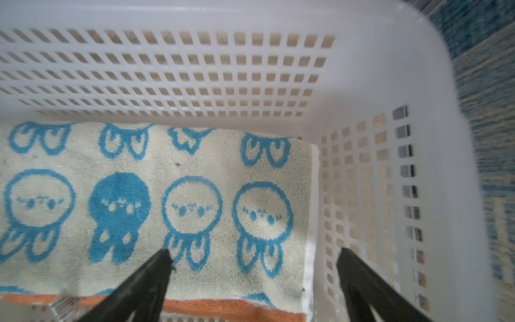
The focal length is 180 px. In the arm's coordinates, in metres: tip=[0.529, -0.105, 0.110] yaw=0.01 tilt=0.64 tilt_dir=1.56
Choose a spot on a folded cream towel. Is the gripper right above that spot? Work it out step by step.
Folded cream towel: at (167, 172)
Going straight down, the gripper lands at: (251, 238)
Gap right in the image ~ -0.071 m
Gap up in the image ~ 0.050 m
Image right, in the arm's axes = (cos(yaw), sin(yaw)) = (cos(0.01), sin(0.01)) = (1.000, 0.010)
Image up, in the arm's axes = (-sin(yaw), cos(yaw)) = (-0.010, 1.000)
Move = gap right * image right + gap up * image up = -0.071 * (1.000, 0.010) + 0.050 * (-0.010, 1.000) = (-0.071, 0.049) m
New position = tip + move = (0.529, -0.105) + (-0.071, 0.049) = (0.458, -0.056) m
Distance to move = sqrt((-0.071)**2 + 0.049**2) = 0.086 m
Lined up (within 0.02 m)? 0.086 >= 0.02, so no
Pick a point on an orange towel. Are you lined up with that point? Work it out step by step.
Orange towel: at (223, 308)
Going straight down, the gripper lands at: (251, 238)
Gap right in the image ~ -0.025 m
Gap up in the image ~ -0.056 m
Image right, in the arm's axes = (cos(yaw), sin(yaw)) = (cos(0.01), sin(0.01)) = (1.000, 0.010)
Image up, in the arm's axes = (-sin(yaw), cos(yaw)) = (-0.010, 1.000)
Move = gap right * image right + gap up * image up = -0.025 * (1.000, 0.010) + (-0.056) * (-0.010, 1.000) = (-0.024, -0.056) m
New position = tip + move = (0.529, -0.105) + (-0.024, -0.056) = (0.505, -0.161) m
Distance to move = sqrt((-0.024)**2 + (-0.056)**2) = 0.061 m
Lined up (within 0.02 m)? 0.061 >= 0.02, so no
